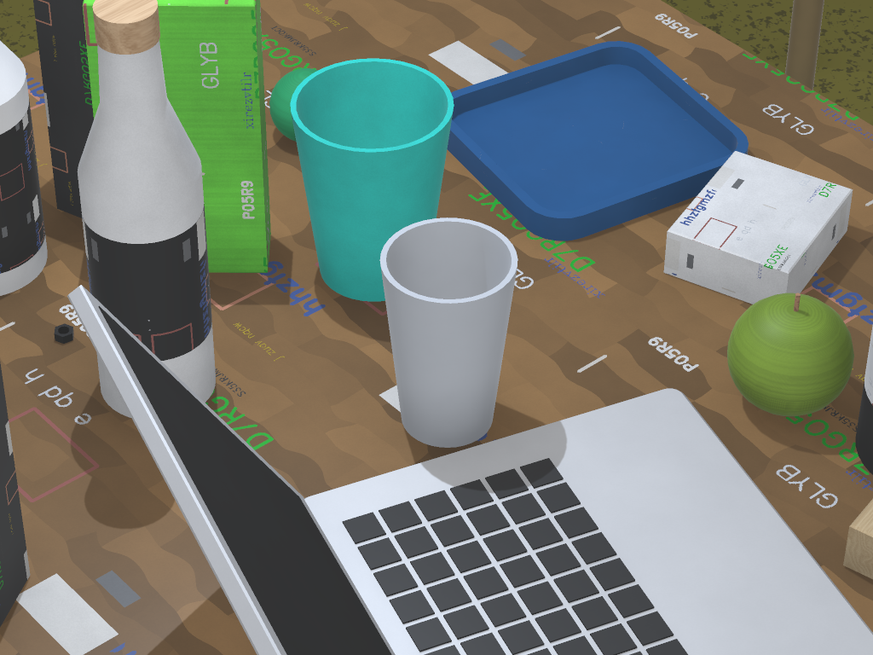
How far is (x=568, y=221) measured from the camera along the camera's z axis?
138.3 centimetres

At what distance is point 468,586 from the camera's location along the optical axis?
3.838 ft

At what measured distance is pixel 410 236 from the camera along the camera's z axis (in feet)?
4.047

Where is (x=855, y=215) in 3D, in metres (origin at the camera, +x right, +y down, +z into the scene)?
(0.237, -0.064, 1.412)

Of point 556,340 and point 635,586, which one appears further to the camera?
point 556,340

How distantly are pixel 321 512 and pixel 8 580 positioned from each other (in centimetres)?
15.4

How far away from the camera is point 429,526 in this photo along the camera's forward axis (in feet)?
3.938

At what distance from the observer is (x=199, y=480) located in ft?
3.302

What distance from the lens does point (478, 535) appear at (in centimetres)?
119.6

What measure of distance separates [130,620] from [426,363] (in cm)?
19.0

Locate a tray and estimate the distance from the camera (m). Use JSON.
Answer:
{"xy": [590, 139], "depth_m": 1.461}

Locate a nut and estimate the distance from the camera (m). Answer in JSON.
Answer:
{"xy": [61, 332], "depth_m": 1.326}

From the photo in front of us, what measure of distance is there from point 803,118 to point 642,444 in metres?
0.322

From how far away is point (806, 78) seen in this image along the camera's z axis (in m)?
2.341

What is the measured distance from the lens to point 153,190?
3.889 ft

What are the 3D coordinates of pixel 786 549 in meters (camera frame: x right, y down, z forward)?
(0.167, 0.106, 1.190)

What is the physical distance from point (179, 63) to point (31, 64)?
0.272 metres

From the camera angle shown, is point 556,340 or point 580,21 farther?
point 580,21

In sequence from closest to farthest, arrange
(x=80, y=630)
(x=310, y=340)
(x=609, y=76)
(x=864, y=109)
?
(x=80, y=630) < (x=310, y=340) < (x=609, y=76) < (x=864, y=109)
